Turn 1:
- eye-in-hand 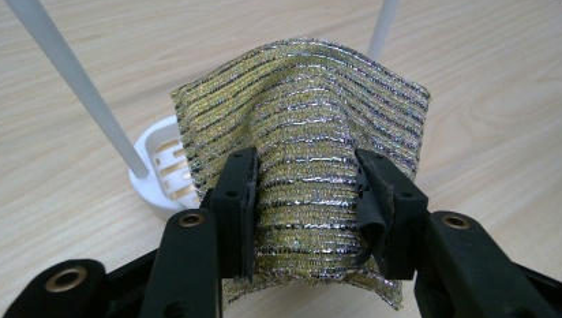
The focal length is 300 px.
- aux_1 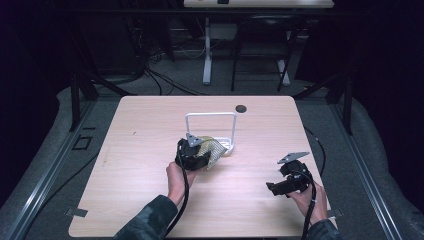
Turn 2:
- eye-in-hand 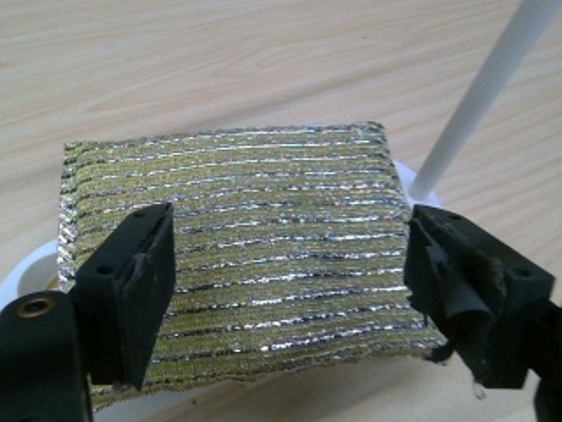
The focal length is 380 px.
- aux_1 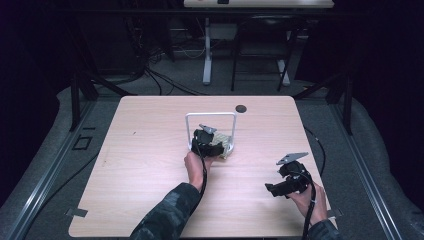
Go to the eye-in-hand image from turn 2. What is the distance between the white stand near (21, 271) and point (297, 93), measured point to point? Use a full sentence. Measured in 3D, the distance from the white stand near (21, 271) to point (297, 93) is 6.2 inches.
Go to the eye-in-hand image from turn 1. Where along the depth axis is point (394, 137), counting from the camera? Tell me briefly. Point (394, 137) sits 4.6 inches from the camera.
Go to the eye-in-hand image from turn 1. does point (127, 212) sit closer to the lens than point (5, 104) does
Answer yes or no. yes
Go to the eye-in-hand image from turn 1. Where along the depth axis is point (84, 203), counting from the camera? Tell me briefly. The z-distance from the camera to point (84, 203) is 7.1 inches.
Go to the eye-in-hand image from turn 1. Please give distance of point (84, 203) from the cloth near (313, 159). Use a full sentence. Going straight from point (84, 203) to the cloth near (313, 159) covers 6.3 inches.
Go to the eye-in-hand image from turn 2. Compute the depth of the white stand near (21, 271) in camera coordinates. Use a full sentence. The image puts the white stand near (21, 271) at a depth of 4.9 inches.
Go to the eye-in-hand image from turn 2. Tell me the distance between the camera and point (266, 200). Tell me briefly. From the lens, point (266, 200) is about 5.1 inches away.
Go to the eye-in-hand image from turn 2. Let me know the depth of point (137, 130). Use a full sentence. From where the picture was taken, point (137, 130) is about 7.6 inches away.
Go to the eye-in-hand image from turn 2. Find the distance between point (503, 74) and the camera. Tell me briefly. The camera is separated from point (503, 74) by 4.0 inches.
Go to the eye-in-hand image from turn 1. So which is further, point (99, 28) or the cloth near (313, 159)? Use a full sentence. Depth comparison of point (99, 28) and the cloth near (313, 159): the farther is point (99, 28).
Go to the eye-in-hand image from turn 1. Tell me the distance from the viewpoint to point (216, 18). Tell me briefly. The camera's distance to point (216, 18) comes out to 11.1 inches.
